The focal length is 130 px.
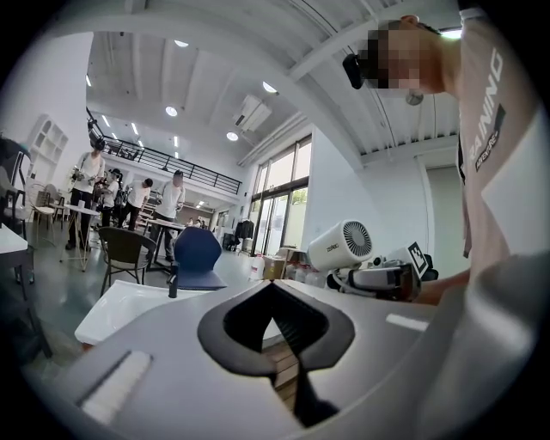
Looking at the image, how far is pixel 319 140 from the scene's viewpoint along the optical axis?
3.136 m

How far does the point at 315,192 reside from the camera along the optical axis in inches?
115.17

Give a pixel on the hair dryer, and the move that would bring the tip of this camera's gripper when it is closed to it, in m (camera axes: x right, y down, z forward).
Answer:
[344,245], offset (0.087, -0.017, 0.049)

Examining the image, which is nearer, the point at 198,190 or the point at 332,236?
the point at 332,236

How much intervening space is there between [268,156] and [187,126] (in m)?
4.109

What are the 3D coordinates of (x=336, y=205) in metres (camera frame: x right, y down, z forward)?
(1.274, -0.252, 2.451)

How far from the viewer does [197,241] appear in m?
1.123

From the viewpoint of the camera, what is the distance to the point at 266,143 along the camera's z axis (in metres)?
4.840

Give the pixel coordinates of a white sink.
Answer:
[128, 305]

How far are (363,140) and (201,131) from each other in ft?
21.434

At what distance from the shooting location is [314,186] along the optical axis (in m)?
2.994

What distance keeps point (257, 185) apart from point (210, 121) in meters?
3.716

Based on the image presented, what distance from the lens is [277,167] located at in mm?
5019

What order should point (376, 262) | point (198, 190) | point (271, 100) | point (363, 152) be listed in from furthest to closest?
point (198, 190), point (271, 100), point (363, 152), point (376, 262)

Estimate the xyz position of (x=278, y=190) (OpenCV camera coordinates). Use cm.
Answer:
(17.4, -98.7, 450.3)

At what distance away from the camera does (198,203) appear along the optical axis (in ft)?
22.225

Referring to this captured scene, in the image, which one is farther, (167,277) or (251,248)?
(251,248)

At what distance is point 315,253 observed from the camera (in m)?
0.221

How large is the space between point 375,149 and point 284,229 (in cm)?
300.4
